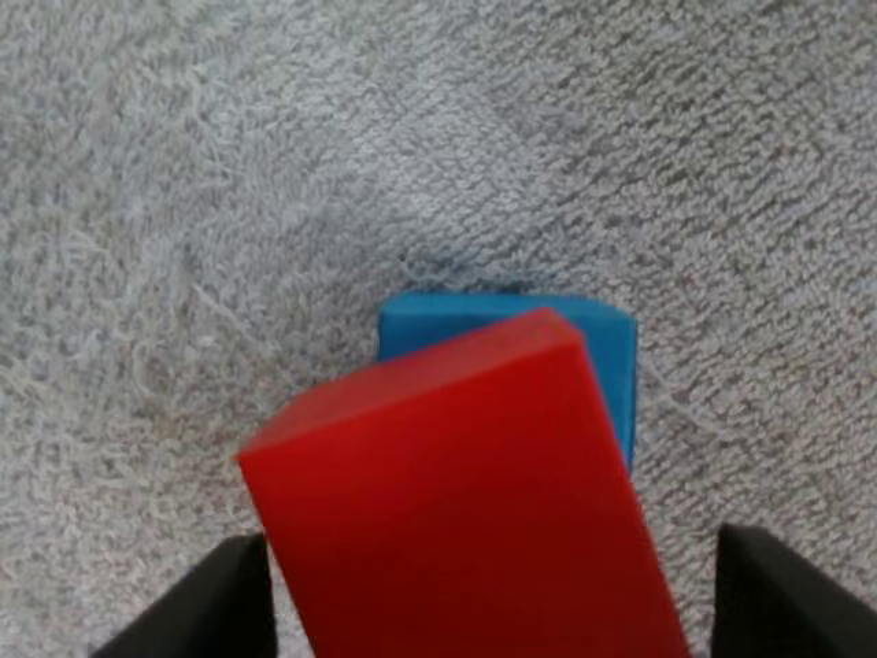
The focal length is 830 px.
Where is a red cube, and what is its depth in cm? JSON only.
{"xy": [443, 492], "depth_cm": 9.6}
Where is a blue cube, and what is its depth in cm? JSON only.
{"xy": [415, 321], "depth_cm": 13.4}
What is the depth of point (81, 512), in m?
0.173
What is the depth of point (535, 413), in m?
0.096
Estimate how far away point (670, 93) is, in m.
0.164
